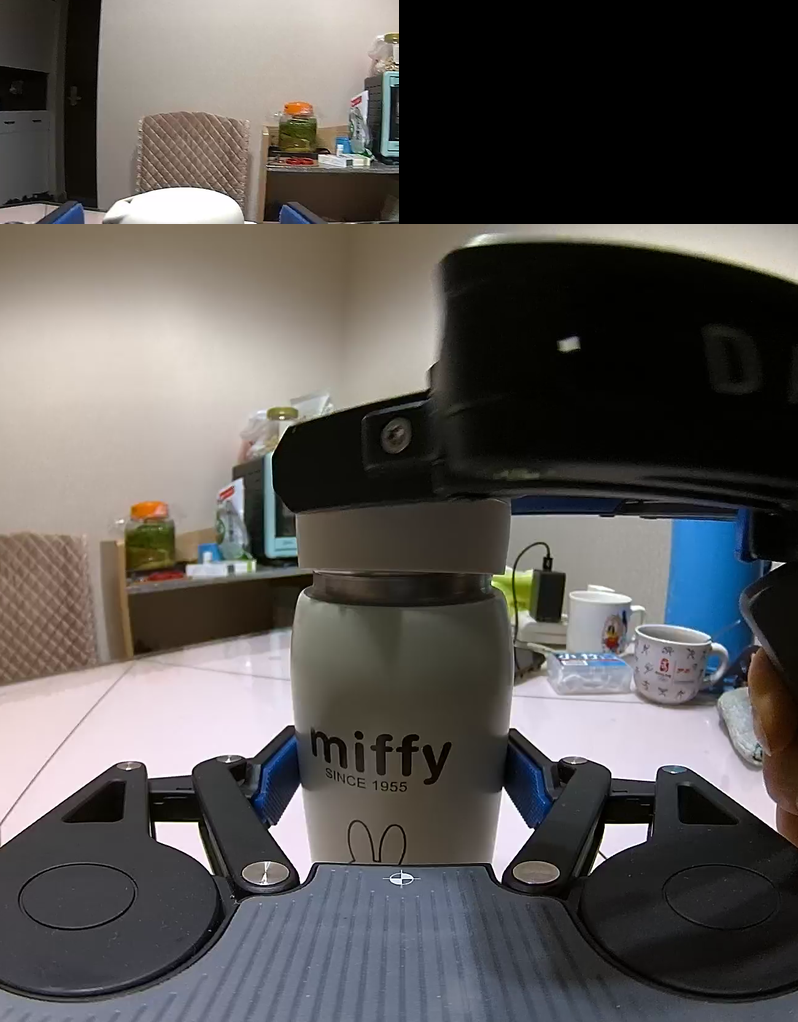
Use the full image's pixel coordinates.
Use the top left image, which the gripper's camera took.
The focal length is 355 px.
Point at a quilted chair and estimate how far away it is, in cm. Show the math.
Location: (193, 152)
Edges: (137, 146), (249, 165)
Size in the image = sqrt((249 - 137)^2 + (165 - 146)^2) = 114 px
Real size: about 42.7 cm
Depth = focal length * real size / size in the image = 355 * 42.7 / 114 = 133.0 cm
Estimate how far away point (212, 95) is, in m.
1.442
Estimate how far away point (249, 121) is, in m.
1.299
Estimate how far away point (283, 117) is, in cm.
127.2
